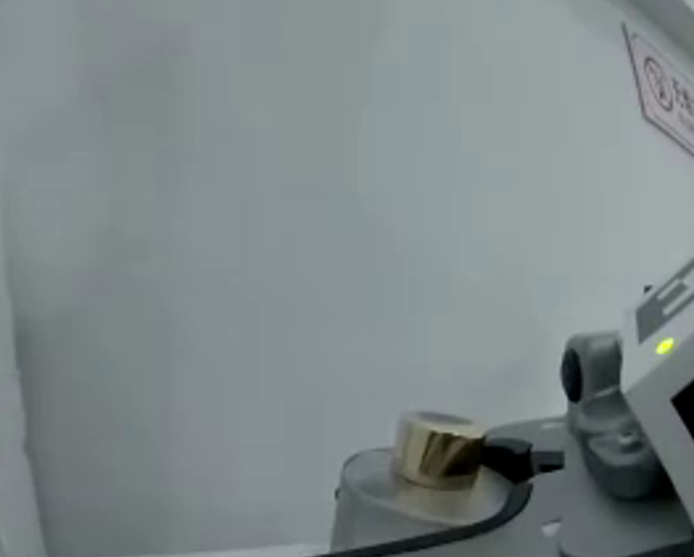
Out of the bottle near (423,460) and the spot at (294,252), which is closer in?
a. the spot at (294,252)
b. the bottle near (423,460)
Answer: b. the bottle near (423,460)
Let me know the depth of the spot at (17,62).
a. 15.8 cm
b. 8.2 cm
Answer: a. 15.8 cm
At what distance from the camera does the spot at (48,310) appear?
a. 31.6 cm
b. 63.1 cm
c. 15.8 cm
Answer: c. 15.8 cm
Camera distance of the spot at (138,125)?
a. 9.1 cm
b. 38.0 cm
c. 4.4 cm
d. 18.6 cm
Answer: d. 18.6 cm
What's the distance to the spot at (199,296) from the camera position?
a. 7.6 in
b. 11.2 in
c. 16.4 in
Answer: a. 7.6 in
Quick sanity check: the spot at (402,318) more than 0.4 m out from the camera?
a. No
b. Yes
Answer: a. No
